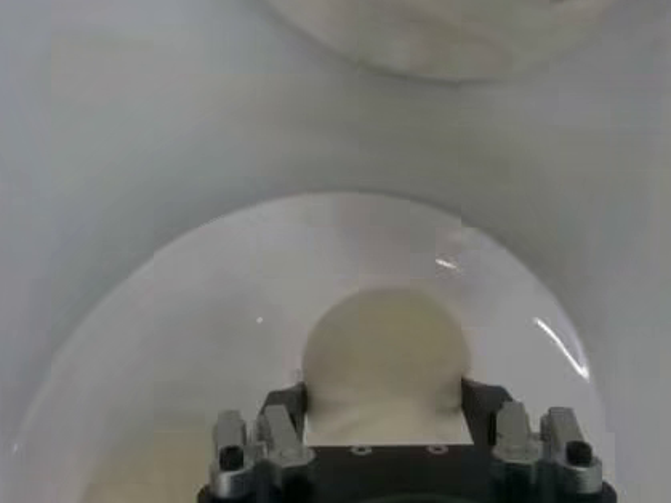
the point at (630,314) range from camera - 0.332 m
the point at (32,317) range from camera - 0.262 m
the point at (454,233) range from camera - 0.279 m
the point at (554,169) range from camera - 0.328 m
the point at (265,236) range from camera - 0.260 m
